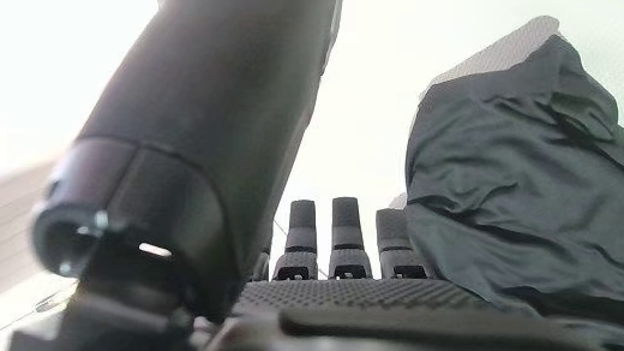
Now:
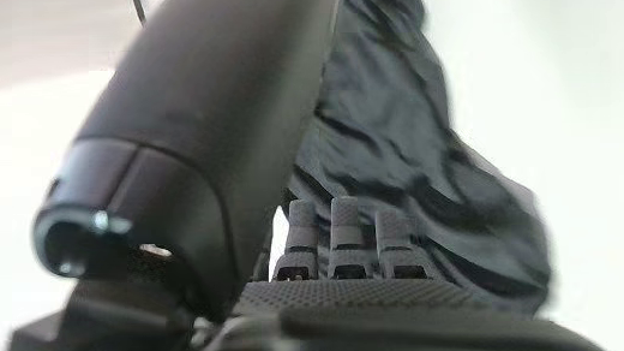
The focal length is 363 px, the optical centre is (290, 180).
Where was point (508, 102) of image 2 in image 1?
out of view
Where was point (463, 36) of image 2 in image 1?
out of view
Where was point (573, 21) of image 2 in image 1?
out of view
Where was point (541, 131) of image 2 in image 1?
out of view
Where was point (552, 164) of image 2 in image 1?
out of view
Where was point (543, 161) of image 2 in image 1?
out of view
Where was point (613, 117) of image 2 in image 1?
out of view
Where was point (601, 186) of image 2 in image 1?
out of view
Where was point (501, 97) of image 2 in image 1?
out of view
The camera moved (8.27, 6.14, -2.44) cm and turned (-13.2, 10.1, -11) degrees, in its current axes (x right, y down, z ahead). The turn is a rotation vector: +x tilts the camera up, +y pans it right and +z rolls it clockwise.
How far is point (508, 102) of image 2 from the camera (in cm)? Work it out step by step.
In image 1: out of view, so can't triangulate
Depth by eye ≈ 31.1 cm
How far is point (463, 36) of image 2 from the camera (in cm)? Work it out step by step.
In image 1: out of view, so can't triangulate
Depth by eye ≈ 31.8 cm
